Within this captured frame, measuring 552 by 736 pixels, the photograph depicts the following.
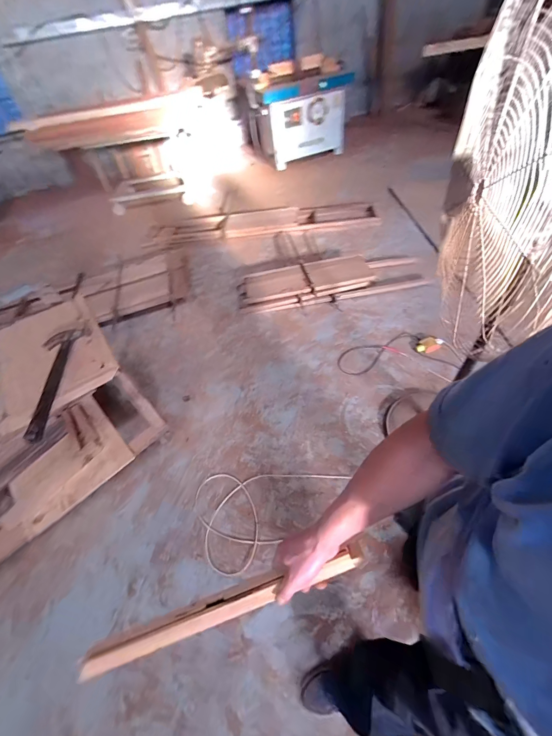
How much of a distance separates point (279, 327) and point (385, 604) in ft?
4.872

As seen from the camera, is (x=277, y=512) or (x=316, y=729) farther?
(x=277, y=512)

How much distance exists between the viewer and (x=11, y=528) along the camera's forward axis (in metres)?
1.149

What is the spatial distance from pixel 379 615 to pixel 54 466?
1.334 meters

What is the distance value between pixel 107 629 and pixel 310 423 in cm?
109.5

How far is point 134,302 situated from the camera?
81.70 inches

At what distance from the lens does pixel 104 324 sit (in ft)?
6.563

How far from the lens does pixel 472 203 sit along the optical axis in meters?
0.736

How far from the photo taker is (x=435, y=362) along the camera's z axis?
1666 millimetres

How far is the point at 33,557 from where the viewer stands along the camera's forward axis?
1273mm

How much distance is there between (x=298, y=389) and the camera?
1.653 metres

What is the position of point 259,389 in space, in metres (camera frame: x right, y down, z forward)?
(-0.091, 0.114, 1.652)

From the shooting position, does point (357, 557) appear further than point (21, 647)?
No

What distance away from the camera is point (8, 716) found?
36.68 inches

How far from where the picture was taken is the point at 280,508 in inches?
50.84

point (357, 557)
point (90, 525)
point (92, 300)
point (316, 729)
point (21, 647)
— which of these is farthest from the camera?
point (92, 300)

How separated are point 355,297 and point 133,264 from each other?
171.2 cm

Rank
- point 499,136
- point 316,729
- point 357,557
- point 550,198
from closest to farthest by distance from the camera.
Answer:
1. point 357,557
2. point 550,198
3. point 499,136
4. point 316,729

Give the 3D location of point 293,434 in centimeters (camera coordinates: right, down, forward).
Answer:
(8.6, 33.1, 151.2)

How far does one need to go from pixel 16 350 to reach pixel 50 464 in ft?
1.625

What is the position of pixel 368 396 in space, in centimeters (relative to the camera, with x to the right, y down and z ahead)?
(48.2, 14.6, 159.7)

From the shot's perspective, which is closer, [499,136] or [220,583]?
[499,136]

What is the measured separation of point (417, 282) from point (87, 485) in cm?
218.5
